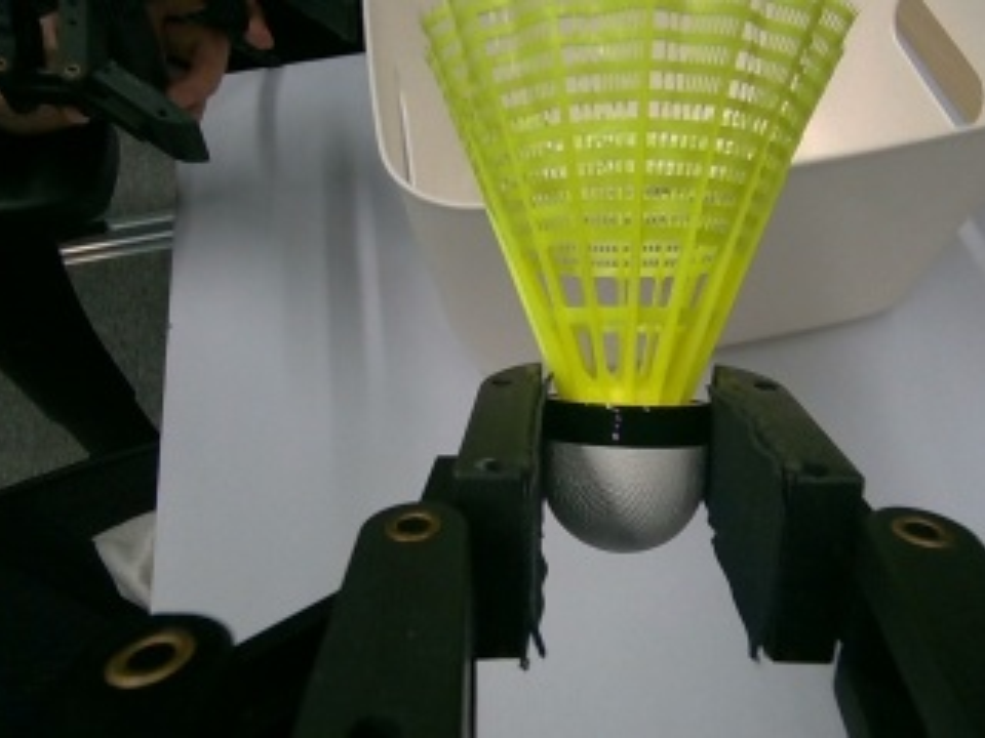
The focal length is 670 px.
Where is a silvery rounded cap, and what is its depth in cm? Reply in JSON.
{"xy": [620, 453], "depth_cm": 8.9}
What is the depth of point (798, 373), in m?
0.351
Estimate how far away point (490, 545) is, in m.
0.072
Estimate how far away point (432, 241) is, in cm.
23.9
